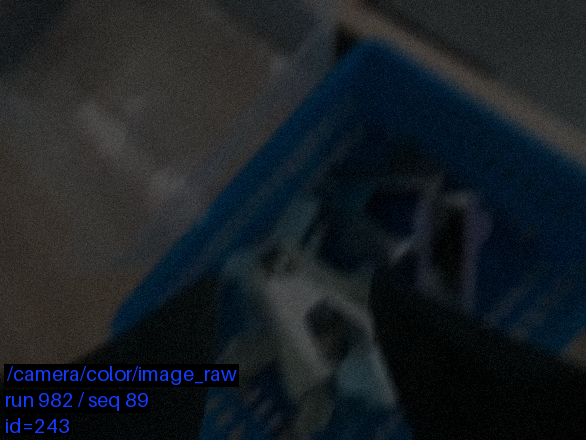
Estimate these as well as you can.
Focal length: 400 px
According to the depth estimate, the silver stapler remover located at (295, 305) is 14.8 cm from the camera.
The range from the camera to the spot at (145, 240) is 21.5 cm.
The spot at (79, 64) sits 25.6 cm from the camera.
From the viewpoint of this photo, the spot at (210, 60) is 23.3 cm away.
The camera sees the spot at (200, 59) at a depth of 23.5 cm.
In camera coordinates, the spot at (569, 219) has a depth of 14.0 cm.
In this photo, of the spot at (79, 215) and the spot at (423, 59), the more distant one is the spot at (79, 215).
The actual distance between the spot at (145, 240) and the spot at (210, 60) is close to 11.3 cm.
